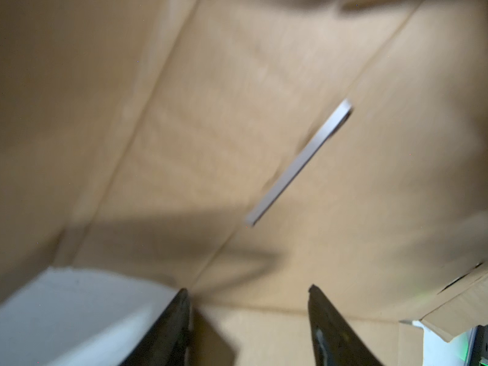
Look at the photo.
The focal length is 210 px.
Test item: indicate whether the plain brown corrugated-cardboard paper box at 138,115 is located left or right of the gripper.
Left!
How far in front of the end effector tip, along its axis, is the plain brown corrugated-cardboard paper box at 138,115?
5 millimeters.
